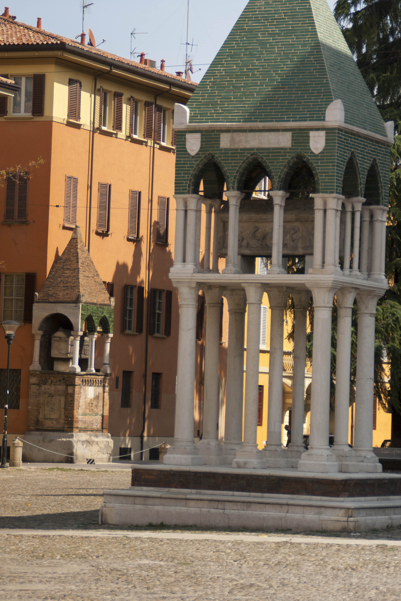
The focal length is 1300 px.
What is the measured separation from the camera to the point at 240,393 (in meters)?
21.6

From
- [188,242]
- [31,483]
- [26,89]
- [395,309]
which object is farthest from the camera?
[26,89]

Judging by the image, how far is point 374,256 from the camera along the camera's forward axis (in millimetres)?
21325

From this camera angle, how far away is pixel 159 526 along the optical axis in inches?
746

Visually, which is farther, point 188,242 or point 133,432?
point 133,432

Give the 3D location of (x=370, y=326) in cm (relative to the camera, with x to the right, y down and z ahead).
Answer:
(278, 42, 2125)

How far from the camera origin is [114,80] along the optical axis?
153 ft

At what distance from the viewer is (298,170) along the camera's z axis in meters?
22.1

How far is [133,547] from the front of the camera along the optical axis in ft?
52.2

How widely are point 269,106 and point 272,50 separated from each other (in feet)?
3.63

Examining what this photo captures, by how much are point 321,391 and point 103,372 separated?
24028 mm

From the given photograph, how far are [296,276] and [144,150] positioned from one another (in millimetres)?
29836

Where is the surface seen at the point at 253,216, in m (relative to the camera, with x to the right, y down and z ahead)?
(0.86, -1.36, 21.08)

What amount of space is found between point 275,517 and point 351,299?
13.1 ft

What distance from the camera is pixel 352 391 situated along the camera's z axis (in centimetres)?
3709

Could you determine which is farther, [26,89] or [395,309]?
[26,89]

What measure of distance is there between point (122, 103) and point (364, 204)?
26.8 m

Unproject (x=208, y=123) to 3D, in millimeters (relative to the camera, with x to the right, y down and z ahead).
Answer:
(127, -2783, 20408)

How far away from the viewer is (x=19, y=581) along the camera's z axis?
12.6 meters

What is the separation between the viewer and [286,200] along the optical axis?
22.4 m

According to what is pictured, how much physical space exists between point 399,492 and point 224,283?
426cm

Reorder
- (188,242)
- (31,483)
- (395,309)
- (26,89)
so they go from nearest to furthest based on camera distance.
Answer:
(188,242) → (31,483) → (395,309) → (26,89)

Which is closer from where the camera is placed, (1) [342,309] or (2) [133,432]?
(1) [342,309]
